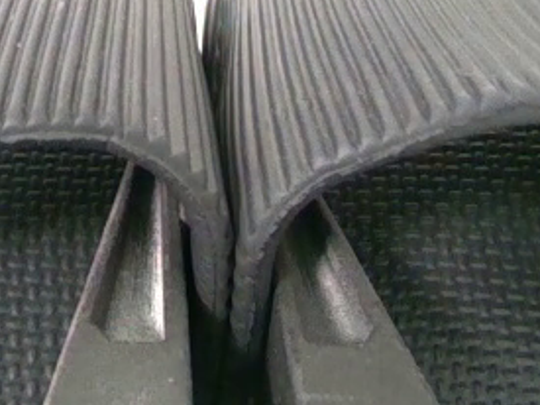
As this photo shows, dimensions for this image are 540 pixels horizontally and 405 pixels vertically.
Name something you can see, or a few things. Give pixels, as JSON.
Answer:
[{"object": "black slippers", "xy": [12, 44]}]

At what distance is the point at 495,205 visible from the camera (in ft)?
0.387

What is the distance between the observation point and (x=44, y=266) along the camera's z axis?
0.331 ft

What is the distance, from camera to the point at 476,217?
11.7cm

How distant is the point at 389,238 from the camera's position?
0.363ft

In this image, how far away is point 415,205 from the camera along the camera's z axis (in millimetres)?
114

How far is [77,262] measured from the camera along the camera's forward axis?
102 millimetres
